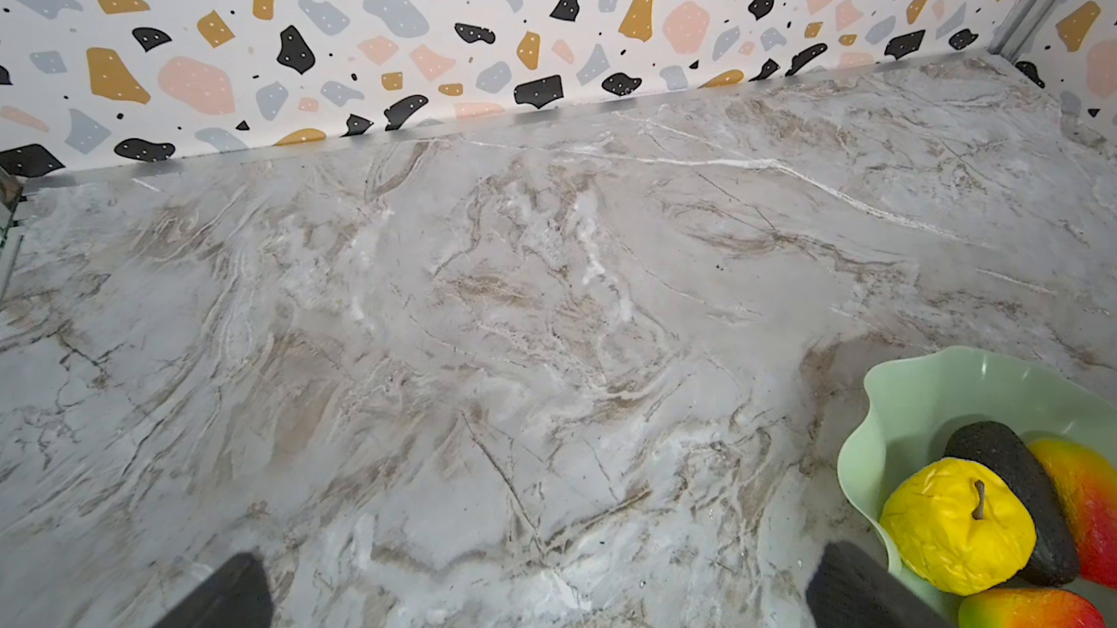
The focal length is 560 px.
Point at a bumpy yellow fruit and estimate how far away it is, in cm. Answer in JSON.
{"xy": [959, 525], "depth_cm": 31.1}
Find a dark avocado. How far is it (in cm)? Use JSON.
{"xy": [986, 441], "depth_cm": 35.9}
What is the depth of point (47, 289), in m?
0.441
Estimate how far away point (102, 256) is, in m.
0.461
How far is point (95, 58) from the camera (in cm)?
46.9
